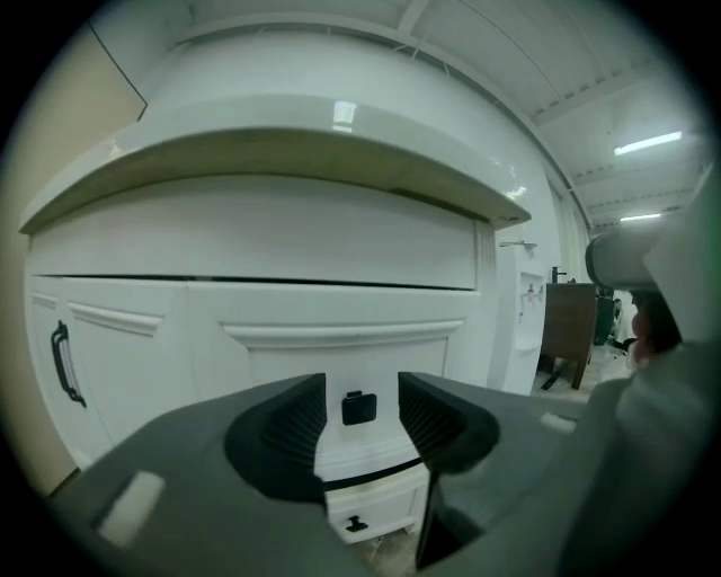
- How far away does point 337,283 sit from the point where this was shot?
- I'd estimate 0.144 metres.
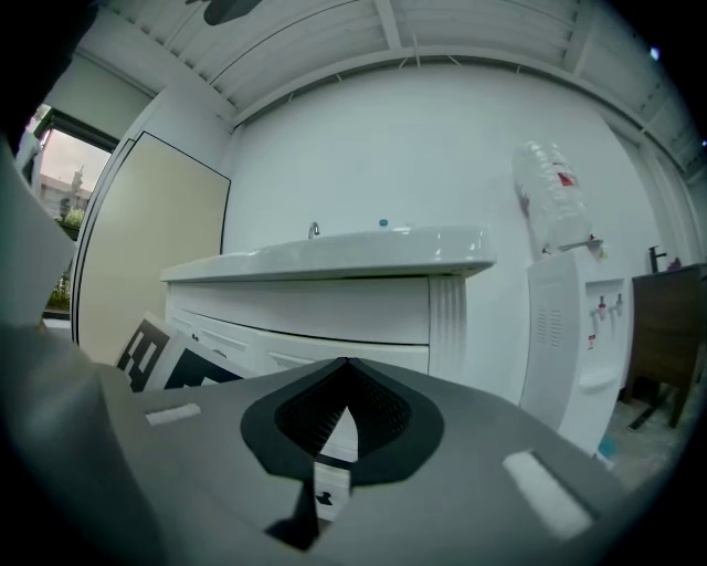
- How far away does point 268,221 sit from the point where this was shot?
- I'd estimate 0.930 metres.
